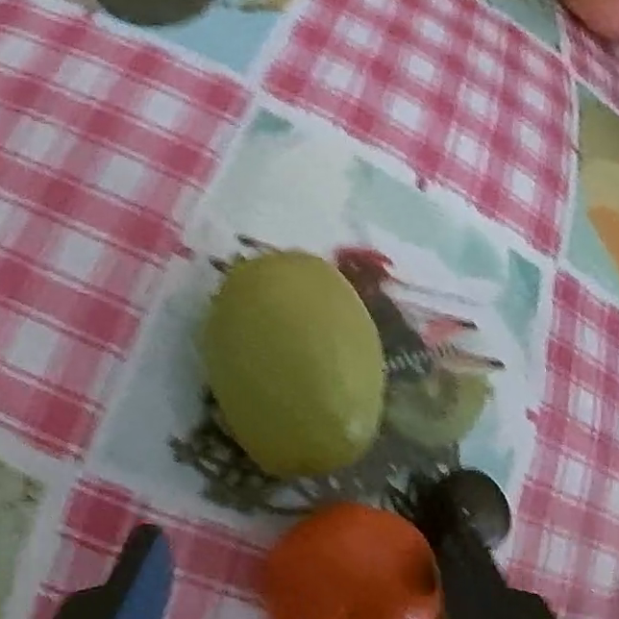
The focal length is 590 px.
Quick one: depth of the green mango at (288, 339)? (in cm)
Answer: 11.7 cm from the camera.
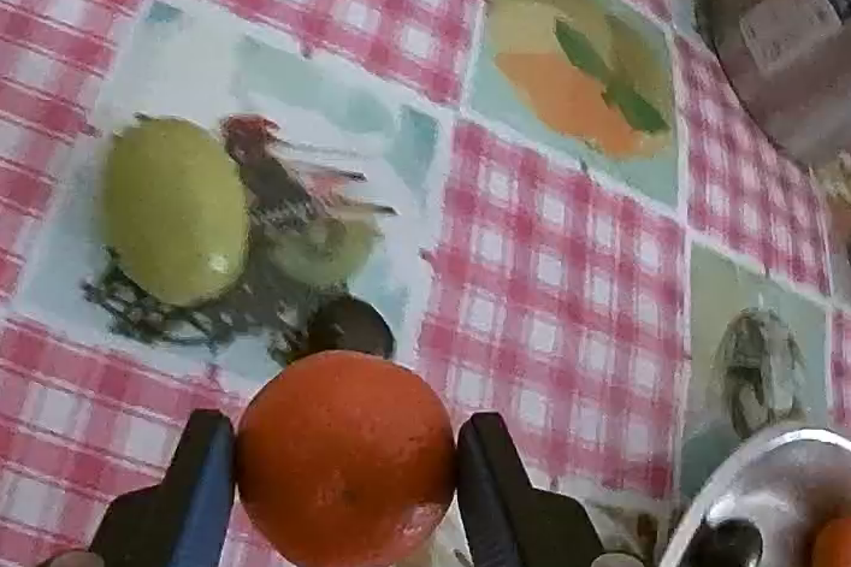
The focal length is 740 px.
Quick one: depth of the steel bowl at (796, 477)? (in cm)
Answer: 26.8 cm from the camera.
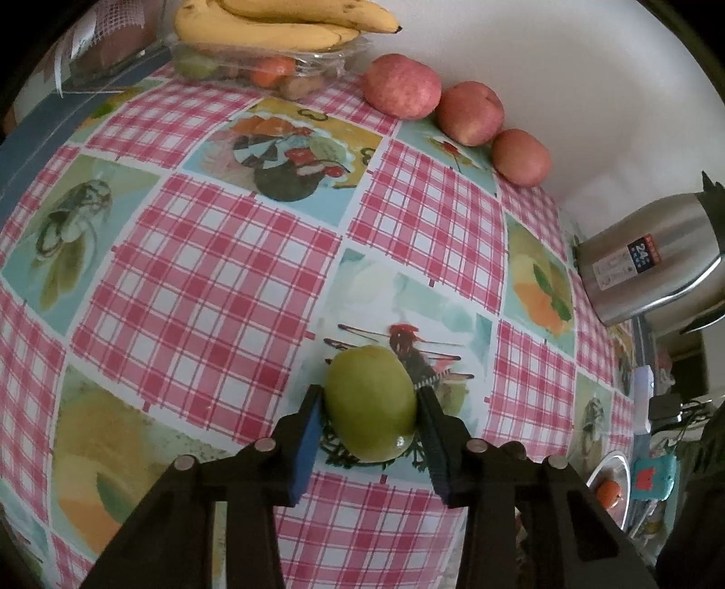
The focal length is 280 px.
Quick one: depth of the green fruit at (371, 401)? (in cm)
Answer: 10.0 cm from the camera.
